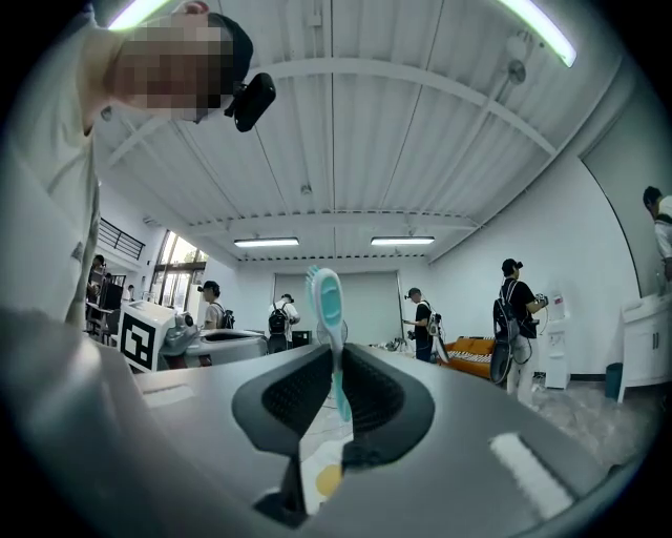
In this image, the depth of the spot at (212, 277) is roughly 392 centimetres.
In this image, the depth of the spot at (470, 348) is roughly 221 centimetres.
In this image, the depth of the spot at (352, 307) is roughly 387 centimetres.
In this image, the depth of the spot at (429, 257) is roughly 390 centimetres.
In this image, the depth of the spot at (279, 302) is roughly 266 centimetres.
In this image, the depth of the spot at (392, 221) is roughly 229 centimetres.
